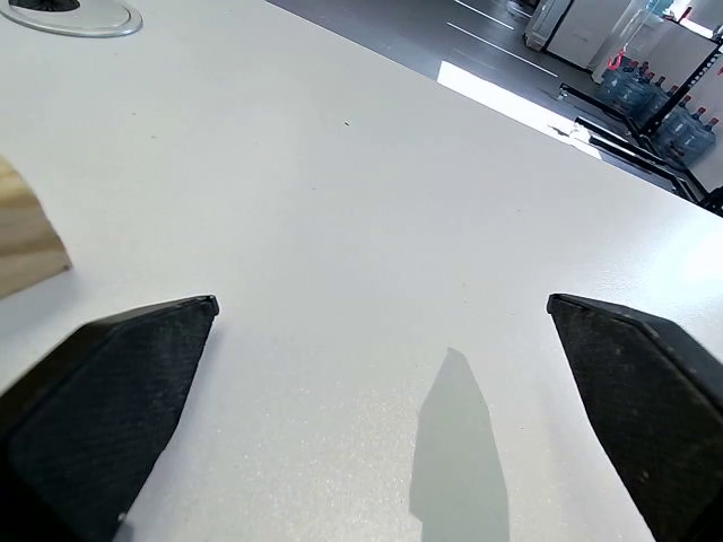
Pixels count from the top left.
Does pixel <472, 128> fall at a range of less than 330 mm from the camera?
Yep.

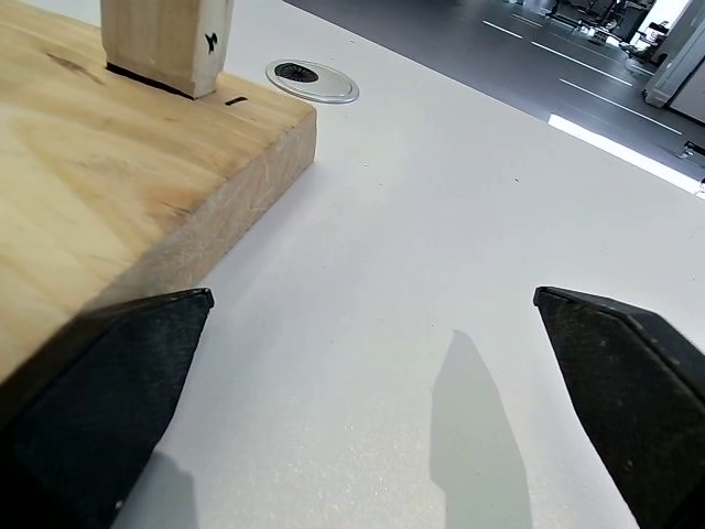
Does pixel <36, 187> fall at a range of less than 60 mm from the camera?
Nope.

